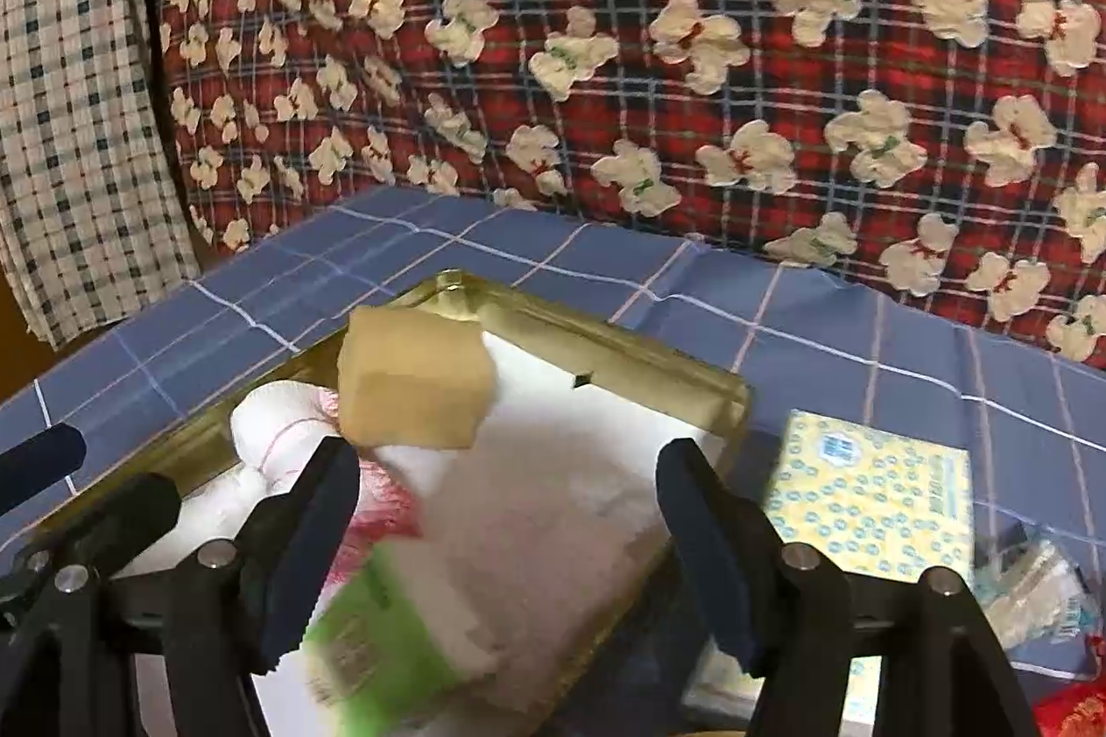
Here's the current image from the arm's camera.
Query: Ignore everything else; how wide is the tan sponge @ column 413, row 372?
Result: around 6.7 cm
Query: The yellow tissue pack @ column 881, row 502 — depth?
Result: around 15.2 cm
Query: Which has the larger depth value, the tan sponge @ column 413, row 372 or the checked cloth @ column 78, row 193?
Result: the checked cloth
